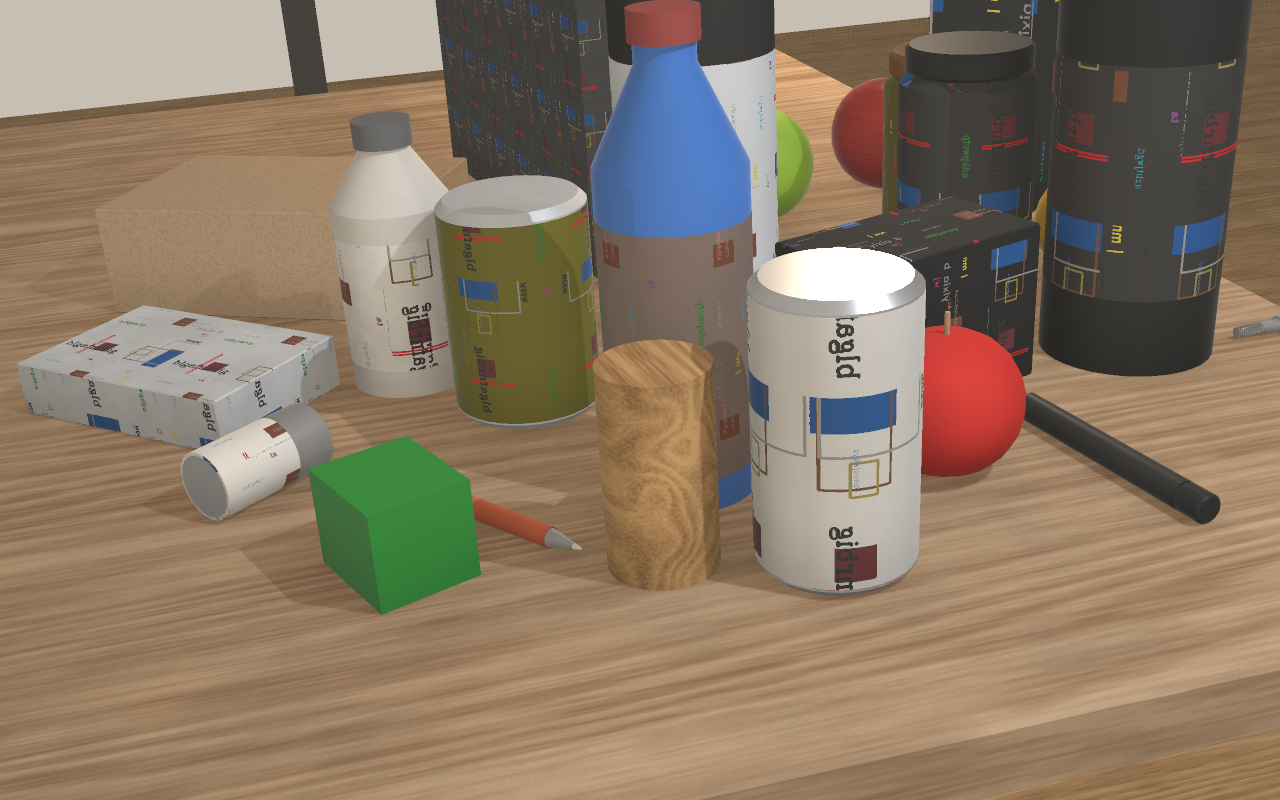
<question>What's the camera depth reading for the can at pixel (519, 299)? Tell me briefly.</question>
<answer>The camera is 26.8 inches from the can at pixel (519, 299).</answer>
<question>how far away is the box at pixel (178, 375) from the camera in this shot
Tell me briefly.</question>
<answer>Looks like 28.5 inches.</answer>
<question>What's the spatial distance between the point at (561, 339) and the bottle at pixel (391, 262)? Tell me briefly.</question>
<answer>Around 3.9 inches, point to point.</answer>
